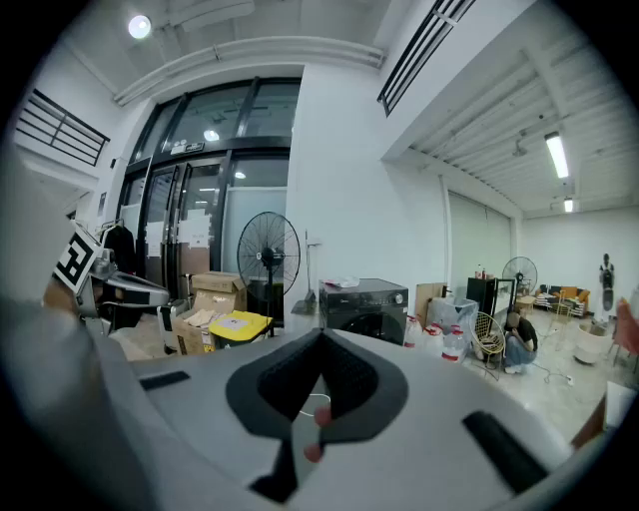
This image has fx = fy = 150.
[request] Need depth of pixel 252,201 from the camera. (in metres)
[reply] ~1.91 m
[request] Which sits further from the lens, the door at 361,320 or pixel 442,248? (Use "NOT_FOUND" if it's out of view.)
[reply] Pixel 442,248
